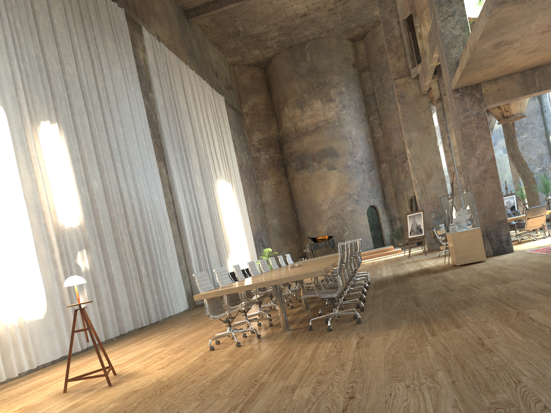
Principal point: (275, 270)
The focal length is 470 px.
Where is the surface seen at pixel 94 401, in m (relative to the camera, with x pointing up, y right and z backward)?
(-1.28, -1.76, -4.60)

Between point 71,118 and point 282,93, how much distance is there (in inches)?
688

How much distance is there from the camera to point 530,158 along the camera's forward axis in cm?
1622

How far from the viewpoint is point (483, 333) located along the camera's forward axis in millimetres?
4053

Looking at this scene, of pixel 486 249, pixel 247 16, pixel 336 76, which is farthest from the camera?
pixel 336 76

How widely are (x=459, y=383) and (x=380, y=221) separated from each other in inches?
906

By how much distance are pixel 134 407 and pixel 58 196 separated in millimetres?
6243

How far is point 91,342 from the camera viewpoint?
904 cm

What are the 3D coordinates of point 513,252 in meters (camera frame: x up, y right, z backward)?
(0.40, 5.33, -10.61)

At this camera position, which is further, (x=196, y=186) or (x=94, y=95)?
(x=196, y=186)

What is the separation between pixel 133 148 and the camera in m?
12.2

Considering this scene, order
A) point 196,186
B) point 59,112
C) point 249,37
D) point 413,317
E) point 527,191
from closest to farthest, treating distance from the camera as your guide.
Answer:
point 413,317 < point 59,112 < point 196,186 < point 527,191 < point 249,37

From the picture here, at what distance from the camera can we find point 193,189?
15.7 meters

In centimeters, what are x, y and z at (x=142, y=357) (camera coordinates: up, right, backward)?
(-125, -192, -680)

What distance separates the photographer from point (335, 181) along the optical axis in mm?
24578

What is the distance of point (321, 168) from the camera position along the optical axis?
24.7 meters

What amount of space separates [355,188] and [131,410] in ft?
72.2

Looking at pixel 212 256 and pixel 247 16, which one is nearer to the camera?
pixel 212 256

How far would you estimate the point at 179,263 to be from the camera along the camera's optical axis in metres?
13.9

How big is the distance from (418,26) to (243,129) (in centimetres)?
1087

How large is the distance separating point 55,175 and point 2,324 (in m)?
3.28

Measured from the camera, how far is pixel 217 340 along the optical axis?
22.7 feet

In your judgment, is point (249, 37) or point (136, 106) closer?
point (136, 106)
